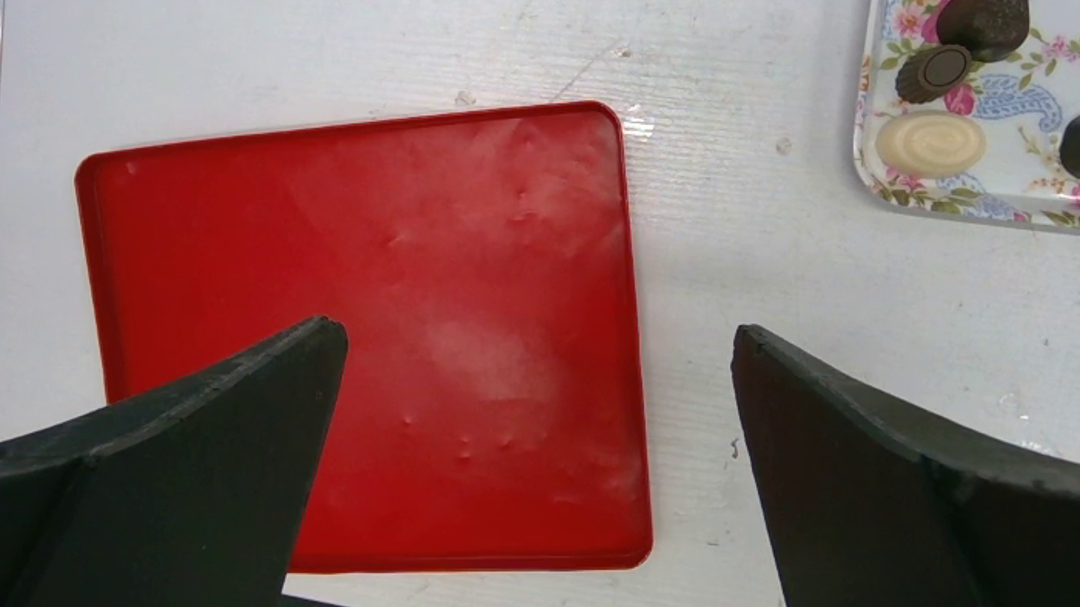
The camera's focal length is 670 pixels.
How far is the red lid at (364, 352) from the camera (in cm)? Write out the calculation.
Physical size ≈ 20.5 cm
Endpoints: (346, 126), (383, 568)
Size in the image = √((383 - 346)² + (568 - 126)²) = 444 px
Distance = focal length × physical size / size in the image = 670 × 20.5 / 444 = 30.9 cm
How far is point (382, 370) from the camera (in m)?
0.304
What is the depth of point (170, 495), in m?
0.084
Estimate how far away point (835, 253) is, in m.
0.279
